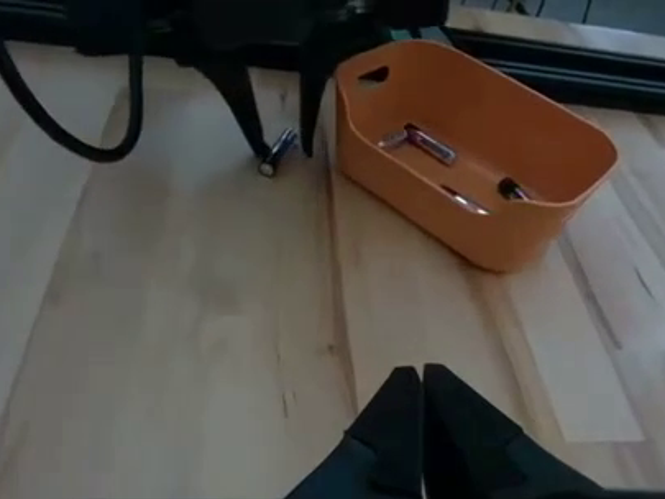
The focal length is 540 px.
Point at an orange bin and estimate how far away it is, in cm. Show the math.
Position in the image: (518, 138)
Opposite edges: (344, 63), (567, 217)
Size in the image = √((567 - 344)² + (217 - 63)²) = 271 px
True size ≈ 15.4 cm
Depth = focal length × true size / size in the image = 540 × 15.4 / 271 = 30.7 cm
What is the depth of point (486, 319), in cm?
27.7
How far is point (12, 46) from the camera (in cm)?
36.4
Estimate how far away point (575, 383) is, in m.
0.260
